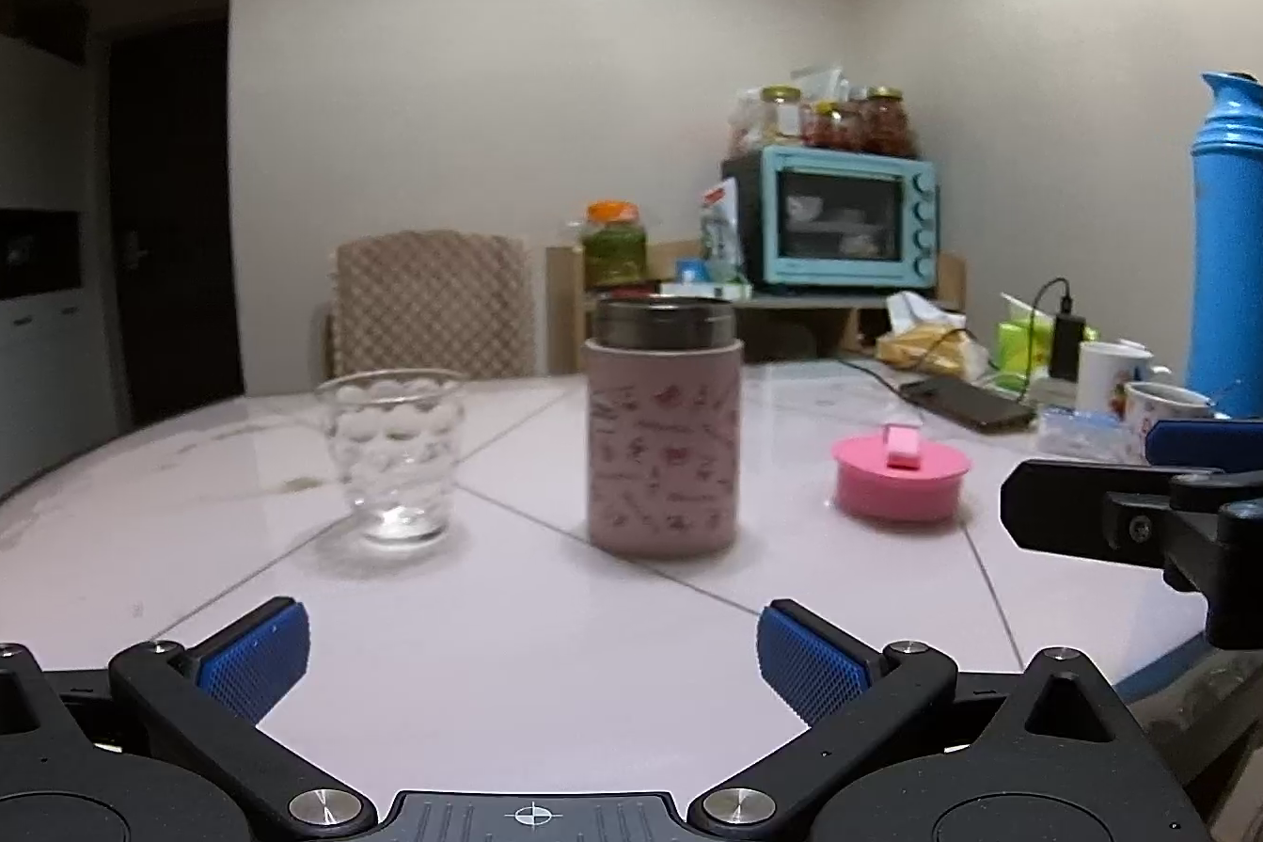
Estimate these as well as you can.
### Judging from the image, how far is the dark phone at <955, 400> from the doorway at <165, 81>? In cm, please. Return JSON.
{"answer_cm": 335.9}

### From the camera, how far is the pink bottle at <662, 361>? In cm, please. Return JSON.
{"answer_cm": 33.8}

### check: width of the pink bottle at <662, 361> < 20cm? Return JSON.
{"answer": true}

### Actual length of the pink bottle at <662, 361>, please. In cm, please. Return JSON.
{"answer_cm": 13.3}

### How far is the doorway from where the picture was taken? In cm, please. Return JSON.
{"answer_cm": 267.0}

